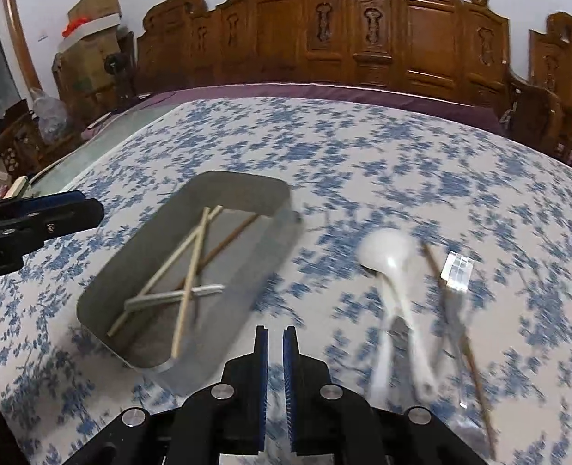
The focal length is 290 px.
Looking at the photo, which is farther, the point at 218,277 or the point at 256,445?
the point at 218,277

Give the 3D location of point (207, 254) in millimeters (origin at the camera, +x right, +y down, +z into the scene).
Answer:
(-81, 22, 285)

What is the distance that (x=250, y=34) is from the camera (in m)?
1.190

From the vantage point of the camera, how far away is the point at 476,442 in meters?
0.126

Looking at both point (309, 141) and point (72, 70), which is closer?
point (309, 141)

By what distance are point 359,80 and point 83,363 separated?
130.0 centimetres

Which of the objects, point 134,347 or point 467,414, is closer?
point 467,414

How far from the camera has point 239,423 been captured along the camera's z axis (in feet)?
0.213

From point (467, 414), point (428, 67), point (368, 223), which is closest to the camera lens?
point (467, 414)

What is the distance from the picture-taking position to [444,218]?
11.54 inches

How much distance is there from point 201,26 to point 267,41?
1.502ft

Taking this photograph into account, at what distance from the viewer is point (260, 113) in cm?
58.7

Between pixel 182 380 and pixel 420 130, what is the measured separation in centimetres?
53.5

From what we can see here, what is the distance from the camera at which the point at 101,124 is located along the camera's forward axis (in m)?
1.259

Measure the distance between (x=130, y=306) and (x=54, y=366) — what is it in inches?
4.74

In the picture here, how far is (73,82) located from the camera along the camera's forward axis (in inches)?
51.36

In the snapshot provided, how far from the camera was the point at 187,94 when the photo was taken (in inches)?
53.10

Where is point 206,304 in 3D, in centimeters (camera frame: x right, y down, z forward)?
(-7.1, 6.3, 24.2)

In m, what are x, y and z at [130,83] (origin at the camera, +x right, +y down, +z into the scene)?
(-1.043, -1.063, 1.557)

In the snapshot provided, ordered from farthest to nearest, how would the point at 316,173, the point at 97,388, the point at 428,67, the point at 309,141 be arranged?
the point at 428,67 > the point at 309,141 > the point at 316,173 > the point at 97,388

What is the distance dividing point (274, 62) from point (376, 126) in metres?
0.998

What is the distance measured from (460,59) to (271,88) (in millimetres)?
833

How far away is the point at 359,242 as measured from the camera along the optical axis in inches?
10.97
